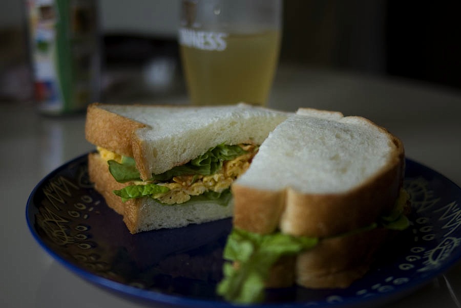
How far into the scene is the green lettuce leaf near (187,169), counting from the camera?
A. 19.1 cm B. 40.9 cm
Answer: B.
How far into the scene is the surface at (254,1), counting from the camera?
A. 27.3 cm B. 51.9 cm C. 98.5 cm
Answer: B.
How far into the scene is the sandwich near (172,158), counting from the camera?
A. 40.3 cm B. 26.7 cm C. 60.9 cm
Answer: A.
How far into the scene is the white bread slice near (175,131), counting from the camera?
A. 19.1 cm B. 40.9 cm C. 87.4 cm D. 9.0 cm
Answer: B.
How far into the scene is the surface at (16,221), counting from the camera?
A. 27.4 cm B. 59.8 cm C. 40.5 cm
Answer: C.
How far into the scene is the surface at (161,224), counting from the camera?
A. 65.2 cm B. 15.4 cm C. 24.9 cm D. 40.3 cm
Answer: D.
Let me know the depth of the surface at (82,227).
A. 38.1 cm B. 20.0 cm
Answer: A.
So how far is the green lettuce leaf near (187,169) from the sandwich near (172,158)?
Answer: 1.1 cm
